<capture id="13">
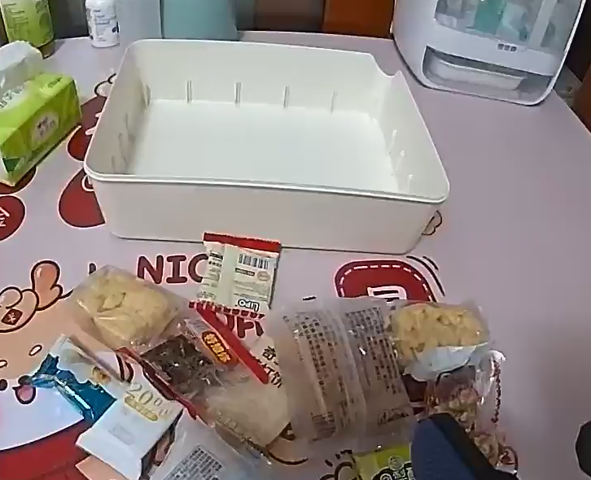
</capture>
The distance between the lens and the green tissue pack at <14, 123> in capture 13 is 44.6 centimeters.
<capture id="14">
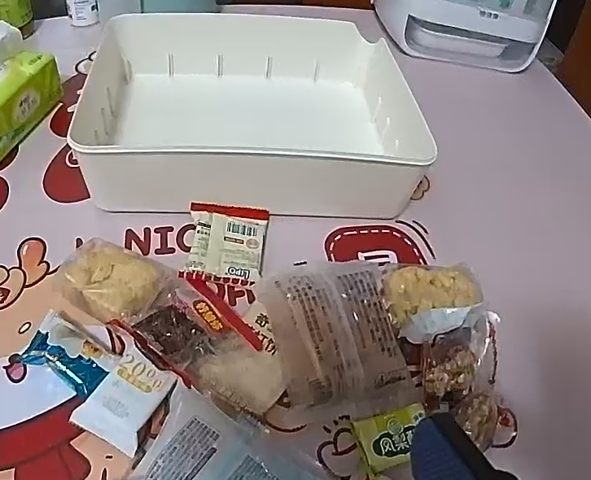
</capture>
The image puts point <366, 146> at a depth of 55.3 centimeters.
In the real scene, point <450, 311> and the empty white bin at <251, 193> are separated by 19.5 centimeters, point to point.
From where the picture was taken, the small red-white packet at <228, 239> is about 42.3 centimeters away.
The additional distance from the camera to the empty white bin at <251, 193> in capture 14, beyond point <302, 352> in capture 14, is 9.8 centimeters.
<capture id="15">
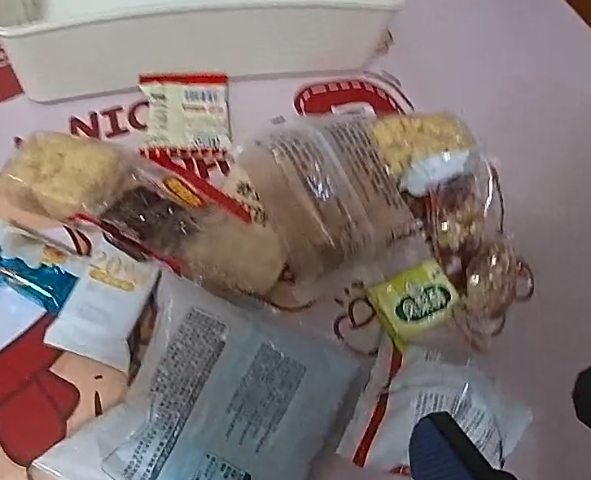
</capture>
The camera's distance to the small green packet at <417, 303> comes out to 32.3 centimeters.
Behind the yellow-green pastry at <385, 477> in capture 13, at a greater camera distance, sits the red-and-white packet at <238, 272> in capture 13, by 10.1 centimeters.
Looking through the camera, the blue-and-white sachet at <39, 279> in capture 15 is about 27.5 centimeters away.
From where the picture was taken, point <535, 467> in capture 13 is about 36.3 centimeters away.
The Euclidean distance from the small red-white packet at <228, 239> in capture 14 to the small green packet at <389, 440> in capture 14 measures 21.0 centimeters.
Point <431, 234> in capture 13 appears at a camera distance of 51.5 centimeters.
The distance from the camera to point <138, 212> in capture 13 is 41.7 centimeters.
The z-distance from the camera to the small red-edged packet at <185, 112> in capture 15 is 36.1 centimeters.
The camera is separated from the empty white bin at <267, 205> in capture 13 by 41.8 centimeters.
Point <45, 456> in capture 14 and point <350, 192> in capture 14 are 32.9 centimeters apart.
